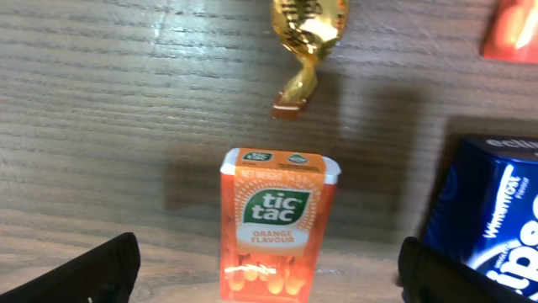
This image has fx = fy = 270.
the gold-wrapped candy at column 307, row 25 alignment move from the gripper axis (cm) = right by 1.1, up by 7.3
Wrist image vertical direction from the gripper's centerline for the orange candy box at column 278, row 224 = up
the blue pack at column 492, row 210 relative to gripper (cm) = right by 6.9, up by 2.3, back by 0.1
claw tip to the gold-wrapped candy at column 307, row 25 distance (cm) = 7.4
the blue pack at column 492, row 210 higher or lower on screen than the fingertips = higher
